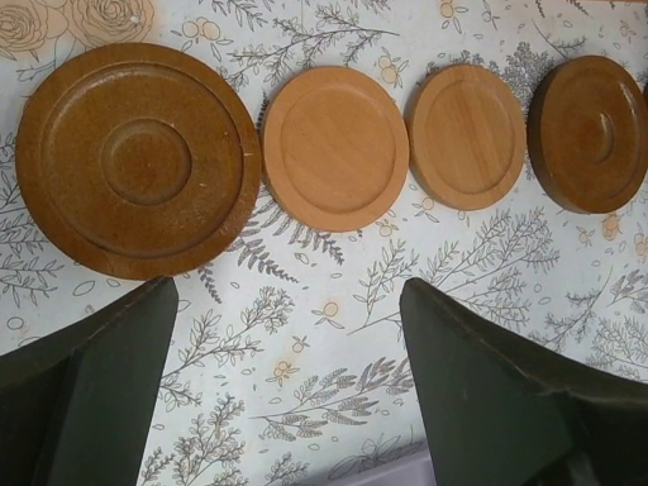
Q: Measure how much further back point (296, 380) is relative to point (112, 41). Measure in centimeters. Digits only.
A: 4.9
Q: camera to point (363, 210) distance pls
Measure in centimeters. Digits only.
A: 27.4
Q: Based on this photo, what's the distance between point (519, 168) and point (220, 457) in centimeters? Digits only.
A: 24.7
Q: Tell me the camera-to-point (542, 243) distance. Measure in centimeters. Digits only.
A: 34.1
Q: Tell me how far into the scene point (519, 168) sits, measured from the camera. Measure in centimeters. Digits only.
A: 31.9
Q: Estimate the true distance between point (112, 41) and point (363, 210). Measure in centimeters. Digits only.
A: 15.2
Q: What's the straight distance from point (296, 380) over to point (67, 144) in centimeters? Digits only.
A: 16.4
